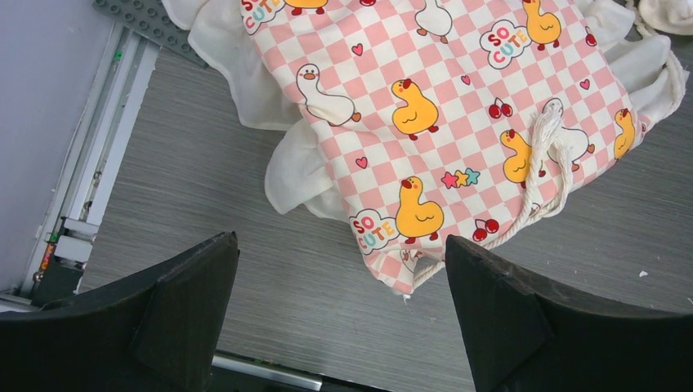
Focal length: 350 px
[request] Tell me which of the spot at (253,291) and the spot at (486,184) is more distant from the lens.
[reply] the spot at (253,291)
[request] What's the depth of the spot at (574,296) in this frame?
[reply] 0.08 metres
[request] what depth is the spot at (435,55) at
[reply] 0.28 metres
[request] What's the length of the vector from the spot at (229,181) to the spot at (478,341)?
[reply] 0.31 metres
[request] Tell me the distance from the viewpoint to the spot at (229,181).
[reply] 0.37 metres
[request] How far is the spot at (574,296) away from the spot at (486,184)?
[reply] 0.23 metres
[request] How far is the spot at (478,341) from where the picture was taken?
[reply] 0.11 metres
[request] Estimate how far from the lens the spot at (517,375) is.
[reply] 0.09 metres
